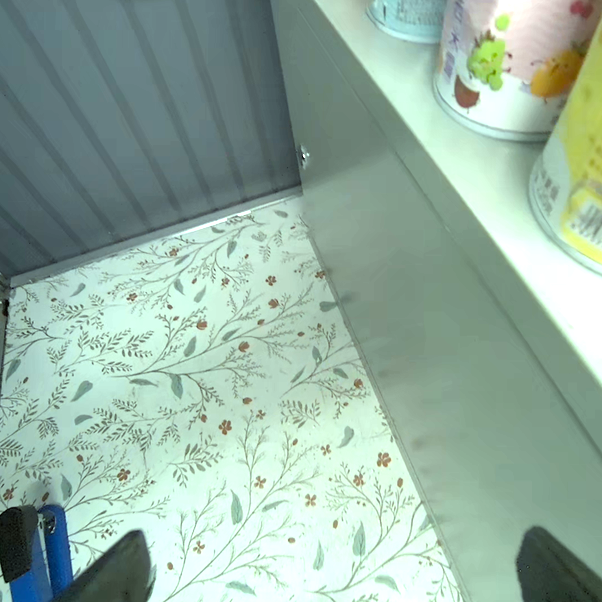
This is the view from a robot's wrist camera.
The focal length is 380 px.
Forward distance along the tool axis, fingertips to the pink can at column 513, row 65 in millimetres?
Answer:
Still 104 millimetres.
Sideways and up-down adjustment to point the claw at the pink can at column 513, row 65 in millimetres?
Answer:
Shift it 68 millimetres right and 107 millimetres up.
